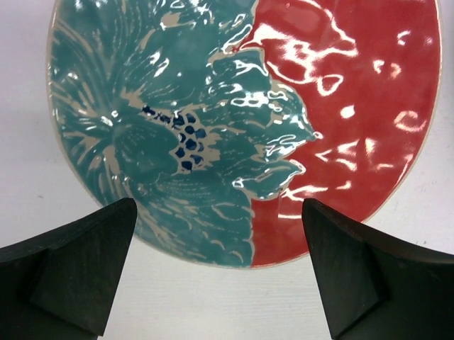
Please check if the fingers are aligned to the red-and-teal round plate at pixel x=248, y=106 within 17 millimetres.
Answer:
No
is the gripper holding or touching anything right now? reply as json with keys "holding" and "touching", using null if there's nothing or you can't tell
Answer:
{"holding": null, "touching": null}
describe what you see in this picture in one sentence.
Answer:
a glossy round plate with a teal flower design and a red section lies on a pale surface, with two dark gripper fingers at the bottom corners.
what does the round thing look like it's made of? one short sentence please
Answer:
it looks like glazed ceramic.
